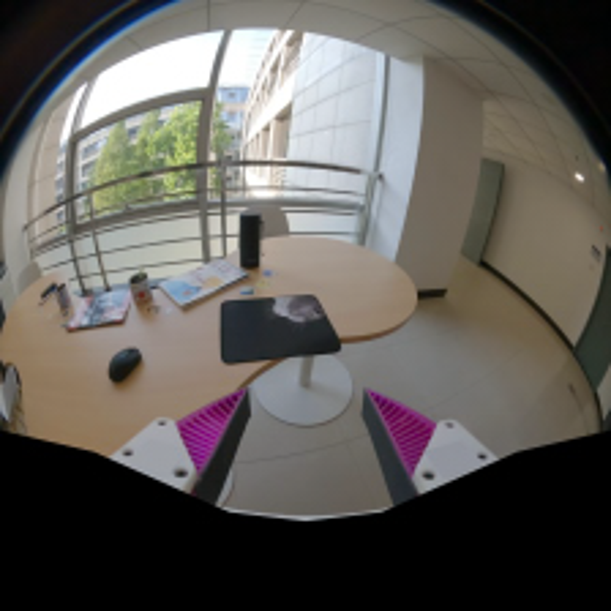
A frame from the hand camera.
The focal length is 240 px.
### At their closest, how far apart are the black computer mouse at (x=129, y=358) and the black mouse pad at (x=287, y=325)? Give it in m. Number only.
0.21

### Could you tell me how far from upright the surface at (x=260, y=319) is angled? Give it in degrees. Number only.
89

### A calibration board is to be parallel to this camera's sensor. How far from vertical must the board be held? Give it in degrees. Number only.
35

